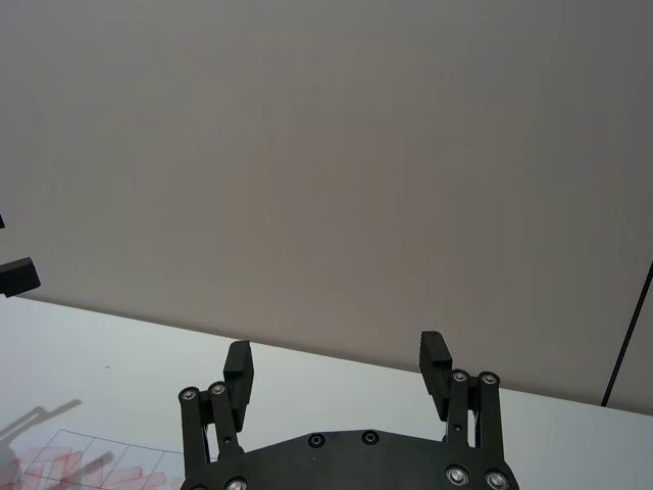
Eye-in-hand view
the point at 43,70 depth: 389 mm
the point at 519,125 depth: 321 mm
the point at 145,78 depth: 376 mm
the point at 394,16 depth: 308 mm
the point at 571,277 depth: 357 mm
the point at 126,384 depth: 379 mm
